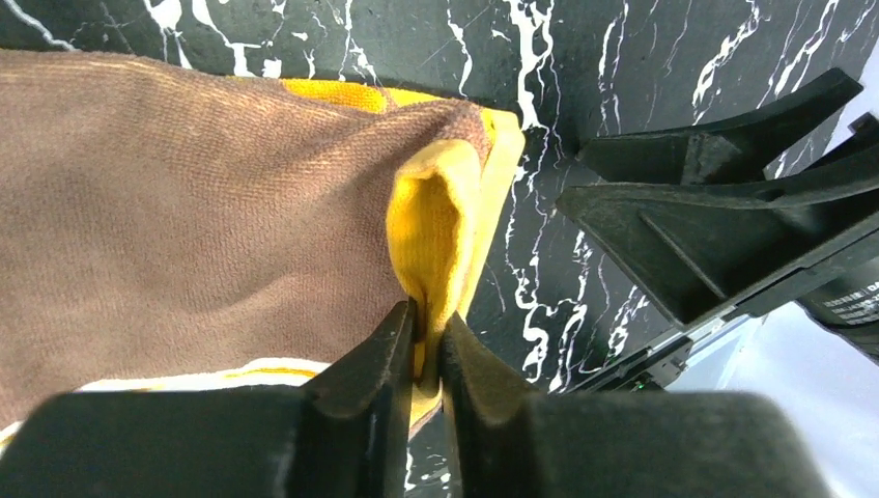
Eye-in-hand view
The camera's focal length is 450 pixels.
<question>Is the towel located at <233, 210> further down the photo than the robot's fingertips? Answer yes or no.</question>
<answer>No</answer>
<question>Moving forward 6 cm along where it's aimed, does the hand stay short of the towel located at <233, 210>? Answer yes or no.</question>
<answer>No</answer>
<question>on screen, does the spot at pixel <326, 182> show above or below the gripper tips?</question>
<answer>Above</answer>
